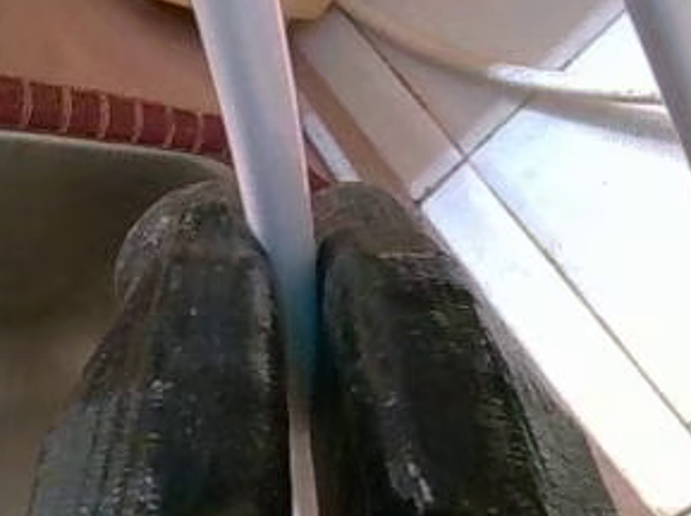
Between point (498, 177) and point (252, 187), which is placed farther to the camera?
point (498, 177)

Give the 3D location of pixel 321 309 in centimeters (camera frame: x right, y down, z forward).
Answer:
(-0.2, 0.4, 8.1)

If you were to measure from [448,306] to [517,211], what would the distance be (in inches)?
16.63

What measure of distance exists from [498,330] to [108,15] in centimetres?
37.0

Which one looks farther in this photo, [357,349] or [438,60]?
[438,60]

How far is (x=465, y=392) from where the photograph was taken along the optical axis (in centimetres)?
6.6

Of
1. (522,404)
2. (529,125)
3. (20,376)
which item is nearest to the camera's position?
(522,404)

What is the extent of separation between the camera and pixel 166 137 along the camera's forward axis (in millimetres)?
386

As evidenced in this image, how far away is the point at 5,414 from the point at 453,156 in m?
0.256

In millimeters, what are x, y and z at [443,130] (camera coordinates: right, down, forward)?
(49, -68, 507)

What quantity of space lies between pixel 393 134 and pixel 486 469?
1.520 ft

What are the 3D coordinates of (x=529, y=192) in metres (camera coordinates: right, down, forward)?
(0.088, -0.033, 0.484)

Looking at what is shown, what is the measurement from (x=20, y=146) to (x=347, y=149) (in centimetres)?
20.7

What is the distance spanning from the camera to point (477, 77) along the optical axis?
0.495m

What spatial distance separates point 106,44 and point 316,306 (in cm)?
33.6

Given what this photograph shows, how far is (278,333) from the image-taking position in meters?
0.074

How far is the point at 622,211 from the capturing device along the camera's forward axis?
0.464m

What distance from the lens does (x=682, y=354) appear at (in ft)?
1.489

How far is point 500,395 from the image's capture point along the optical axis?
0.066 meters

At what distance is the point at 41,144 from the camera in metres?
0.333

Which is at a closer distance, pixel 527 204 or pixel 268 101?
pixel 268 101

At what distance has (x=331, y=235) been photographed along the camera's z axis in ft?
0.279

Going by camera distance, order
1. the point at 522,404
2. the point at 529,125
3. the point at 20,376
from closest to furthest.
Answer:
the point at 522,404 → the point at 20,376 → the point at 529,125
